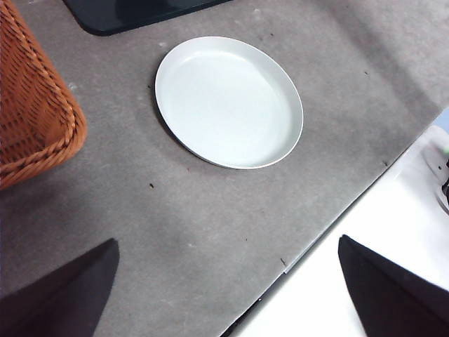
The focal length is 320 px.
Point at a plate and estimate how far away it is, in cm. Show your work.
Position in the image: (229, 101)
Edges: (173, 48), (284, 158)
Size in the image = √((284 − 173)² + (158 − 48)²) = 156 px
Real size ≈ 18.8 cm
Distance from the camera = focal length × real size / size in the image = 320 × 18.8 / 156 = 38.6 cm
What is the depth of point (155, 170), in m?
0.334
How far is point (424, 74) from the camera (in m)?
0.574
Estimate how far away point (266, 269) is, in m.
0.332
